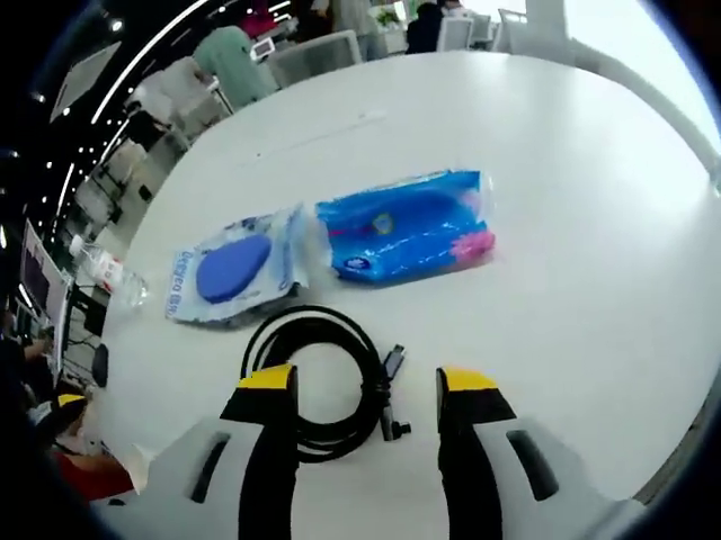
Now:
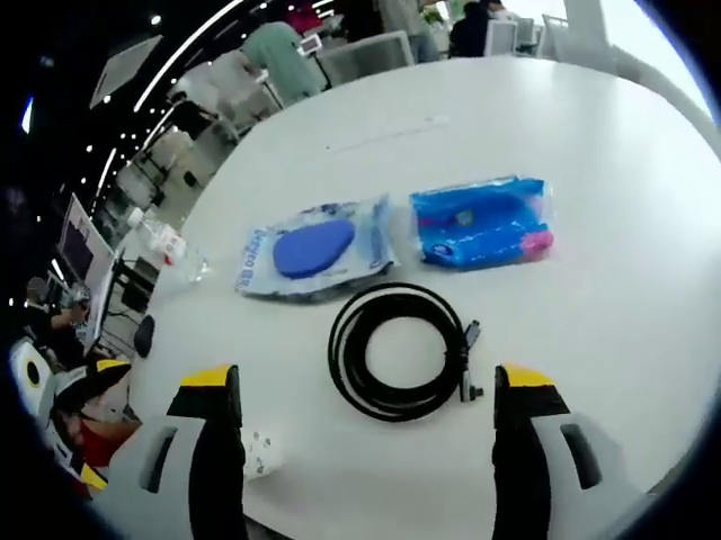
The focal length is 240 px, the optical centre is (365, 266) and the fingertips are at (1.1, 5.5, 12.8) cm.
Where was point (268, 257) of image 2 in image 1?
[193, 280]
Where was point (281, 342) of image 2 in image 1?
[206, 372]
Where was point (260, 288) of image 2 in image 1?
[186, 314]
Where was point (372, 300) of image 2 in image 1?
[283, 326]
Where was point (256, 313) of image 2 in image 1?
[185, 340]
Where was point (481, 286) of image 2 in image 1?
[406, 301]
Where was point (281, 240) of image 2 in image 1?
[204, 260]
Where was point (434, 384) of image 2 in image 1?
[353, 419]
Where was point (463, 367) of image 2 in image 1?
[384, 402]
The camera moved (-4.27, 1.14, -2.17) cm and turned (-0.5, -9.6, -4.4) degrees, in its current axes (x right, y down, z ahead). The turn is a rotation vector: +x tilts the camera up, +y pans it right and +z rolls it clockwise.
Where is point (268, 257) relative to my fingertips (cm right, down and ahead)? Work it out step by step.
In image 1: (193, 280)
Lens distortion: too large to triangulate
Estimated depth ≈ 29.1 cm
Right of the camera ≈ -12.5 cm
Down from the camera ≈ -1.2 cm
Offset = (right, down, depth) - fingertips = (-12.5, -1.2, 29.1) - (1.1, 5.5, 12.8) = (-13.6, -6.7, 16.3) cm
Is that point where the fingertips would close? no
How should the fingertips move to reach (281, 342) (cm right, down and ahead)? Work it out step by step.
In image 1: (206, 372)
Lens distortion: too large to triangulate
Estimated depth ≈ 22.6 cm
Right of the camera ≈ -8.7 cm
Down from the camera ≈ 7.9 cm
Offset = (right, down, depth) - fingertips = (-8.7, 7.9, 22.6) - (1.1, 5.5, 12.8) = (-9.8, 2.4, 9.8) cm
Is that point where the fingertips would close? no
